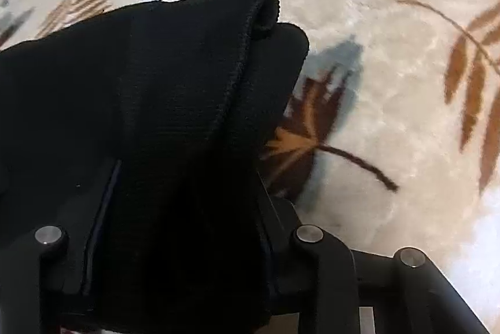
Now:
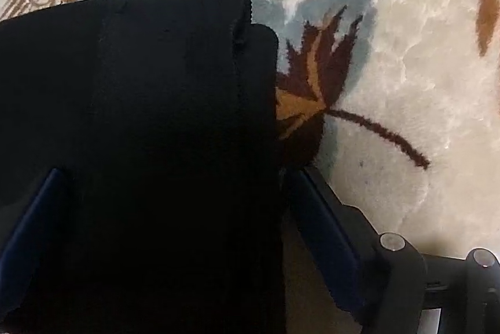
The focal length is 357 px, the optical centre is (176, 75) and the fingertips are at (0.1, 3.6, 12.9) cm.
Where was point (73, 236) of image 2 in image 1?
[112, 239]
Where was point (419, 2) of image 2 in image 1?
[399, 61]
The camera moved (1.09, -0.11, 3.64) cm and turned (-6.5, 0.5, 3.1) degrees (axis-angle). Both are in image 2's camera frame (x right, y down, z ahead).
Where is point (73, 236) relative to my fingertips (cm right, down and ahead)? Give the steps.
Match in image 1: (112, 239)
Lens distortion: too large to triangulate
Estimated depth ≈ 11.5 cm
Right of the camera ≈ -3.7 cm
Down from the camera ≈ 5.8 cm
From the fingertips = (right, down, depth) - fingertips = (-3.7, 5.8, 11.5) - (0.1, 3.6, 12.9) = (-3.8, 2.2, -1.4) cm
Between the fingers? maybe
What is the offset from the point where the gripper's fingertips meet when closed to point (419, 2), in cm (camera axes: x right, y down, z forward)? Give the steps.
Match in image 1: (399, 61)
Lens distortion: too large to triangulate
Estimated depth ≈ 12.5 cm
Right of the camera ≈ 10.5 cm
Down from the camera ≈ -3.1 cm
From the fingertips = (right, down, depth) - fingertips = (10.5, -3.1, 12.5) - (0.1, 3.6, 12.9) = (10.4, -6.7, -0.4) cm
Between the fingers? no
